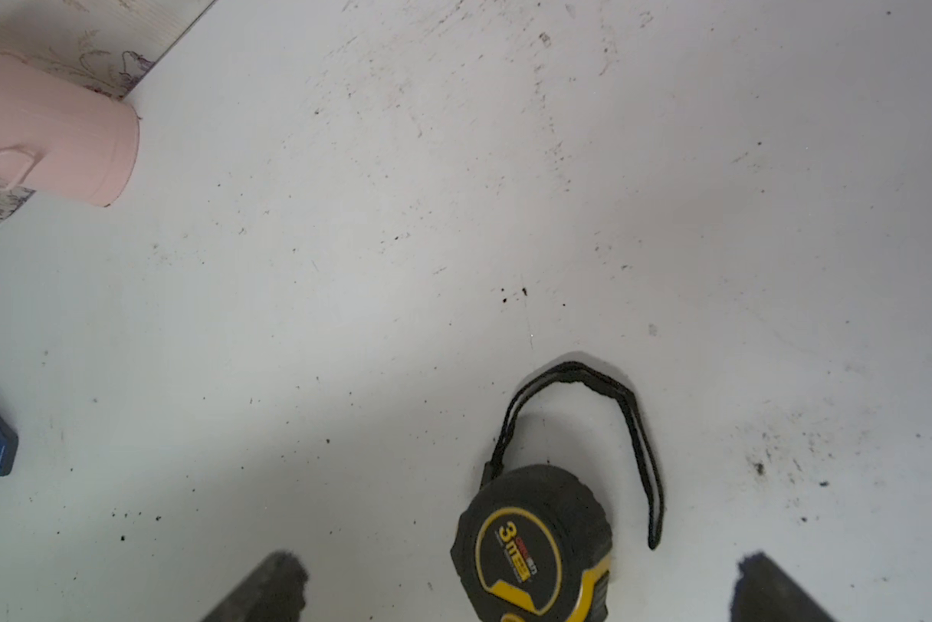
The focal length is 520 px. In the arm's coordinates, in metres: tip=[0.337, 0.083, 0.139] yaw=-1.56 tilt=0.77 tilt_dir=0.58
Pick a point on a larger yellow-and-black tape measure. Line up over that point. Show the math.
Larger yellow-and-black tape measure: at (535, 542)
Going straight down, the gripper lands at: (661, 472)
Gap right in the image ~ -0.042 m
Gap up in the image ~ -0.024 m
Image right, in the arm's axes = (cos(yaw), sin(yaw)) = (cos(-1.56), sin(-1.56)) = (0.011, -1.000)
Image up, in the arm's axes = (-sin(yaw), cos(yaw)) = (1.000, 0.011)
Move = gap right * image right + gap up * image up = -0.042 * (0.011, -1.000) + (-0.024) * (1.000, 0.011) = (-0.024, 0.042) m
Target = tip + move = (0.337, 0.083) + (-0.024, 0.042) = (0.313, 0.125) m
Length of the move = sqrt((-0.024)**2 + 0.042**2) = 0.048 m
Lined up already (within 0.02 m)? 0.048 >= 0.02, so no
